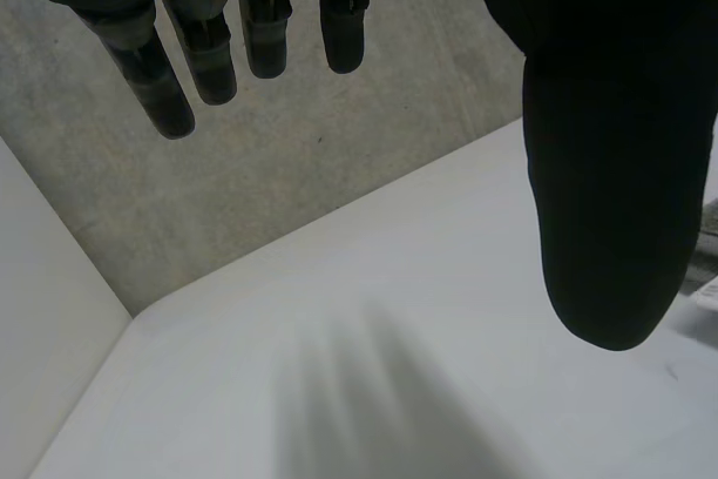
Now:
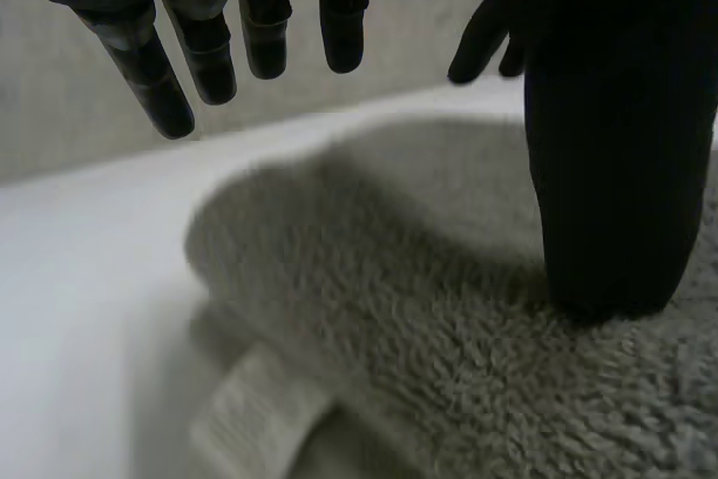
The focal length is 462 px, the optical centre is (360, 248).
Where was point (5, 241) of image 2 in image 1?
[361, 250]
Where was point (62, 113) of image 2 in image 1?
[361, 141]
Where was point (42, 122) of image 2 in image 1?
[348, 152]
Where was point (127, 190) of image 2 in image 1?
[433, 194]
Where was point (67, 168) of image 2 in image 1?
[368, 187]
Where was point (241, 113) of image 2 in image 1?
[501, 106]
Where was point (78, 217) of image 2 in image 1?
[407, 223]
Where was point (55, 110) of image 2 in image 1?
[356, 140]
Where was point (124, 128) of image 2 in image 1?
[407, 143]
